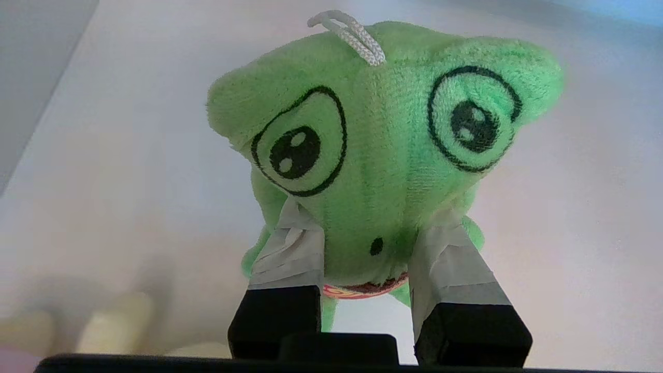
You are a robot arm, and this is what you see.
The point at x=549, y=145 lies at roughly 359 millimeters from the camera.
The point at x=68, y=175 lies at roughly 246 millimeters from the camera.
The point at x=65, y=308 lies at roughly 213 millimeters from the camera.
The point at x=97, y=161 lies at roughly 255 millimeters from the camera.
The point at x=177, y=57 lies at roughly 312 millimeters from the camera.
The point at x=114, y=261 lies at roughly 229 millimeters from the camera.
